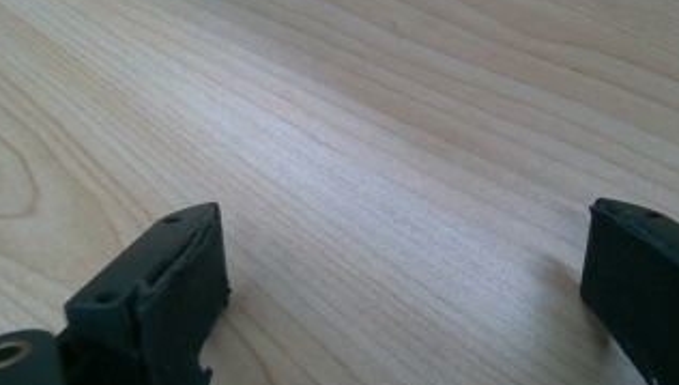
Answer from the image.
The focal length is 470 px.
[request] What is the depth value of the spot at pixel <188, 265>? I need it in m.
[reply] 0.073
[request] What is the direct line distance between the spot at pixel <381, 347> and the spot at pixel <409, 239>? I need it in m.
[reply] 0.025
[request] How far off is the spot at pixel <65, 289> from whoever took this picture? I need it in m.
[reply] 0.108
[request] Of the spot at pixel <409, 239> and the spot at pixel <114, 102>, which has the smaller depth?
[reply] spot at pixel <409, 239>
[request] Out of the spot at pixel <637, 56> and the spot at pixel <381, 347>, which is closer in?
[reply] spot at pixel <381, 347>
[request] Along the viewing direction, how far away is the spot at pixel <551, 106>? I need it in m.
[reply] 0.125
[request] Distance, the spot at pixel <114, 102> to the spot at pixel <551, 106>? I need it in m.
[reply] 0.121
